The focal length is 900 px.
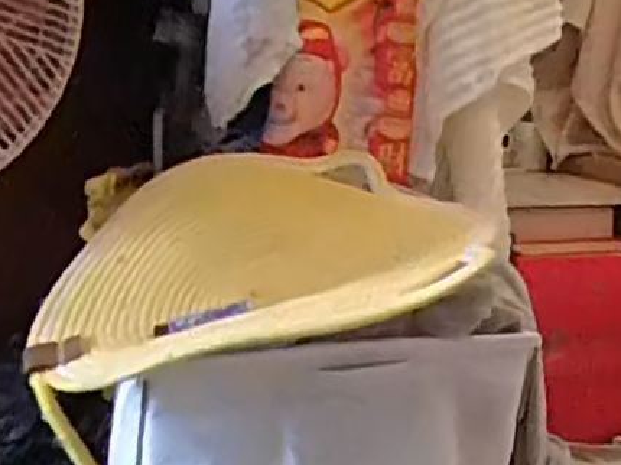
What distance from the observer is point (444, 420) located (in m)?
0.783

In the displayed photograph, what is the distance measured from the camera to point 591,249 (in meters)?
1.530

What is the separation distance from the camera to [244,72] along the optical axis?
2.876 ft

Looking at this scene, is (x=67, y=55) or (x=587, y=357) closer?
(x=67, y=55)

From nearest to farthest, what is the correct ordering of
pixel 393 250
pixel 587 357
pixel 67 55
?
pixel 67 55
pixel 393 250
pixel 587 357

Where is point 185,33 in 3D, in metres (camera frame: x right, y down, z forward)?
(-0.164, -0.261, 1.197)

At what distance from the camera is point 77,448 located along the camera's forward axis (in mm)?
667

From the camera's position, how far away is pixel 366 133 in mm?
1029

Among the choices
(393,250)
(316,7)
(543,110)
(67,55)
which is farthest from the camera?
(543,110)

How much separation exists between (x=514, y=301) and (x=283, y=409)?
0.250m

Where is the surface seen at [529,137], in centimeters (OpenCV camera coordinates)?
(42.8, -18.5, 174.8)

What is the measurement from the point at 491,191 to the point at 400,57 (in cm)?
24.3

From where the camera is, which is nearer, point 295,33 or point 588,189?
point 295,33

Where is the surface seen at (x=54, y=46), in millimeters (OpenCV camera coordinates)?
(-202, -147, 723)

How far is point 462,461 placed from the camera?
2.620 ft

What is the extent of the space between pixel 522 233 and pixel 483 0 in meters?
0.685

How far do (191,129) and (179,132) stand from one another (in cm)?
3.1

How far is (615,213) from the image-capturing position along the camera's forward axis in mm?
1576

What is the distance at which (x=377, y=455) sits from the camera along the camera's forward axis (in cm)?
77.2

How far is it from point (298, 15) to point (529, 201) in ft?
2.384

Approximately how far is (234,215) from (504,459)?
1.097 ft

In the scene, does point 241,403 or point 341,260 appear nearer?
point 241,403

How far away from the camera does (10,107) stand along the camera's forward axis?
2.357 feet
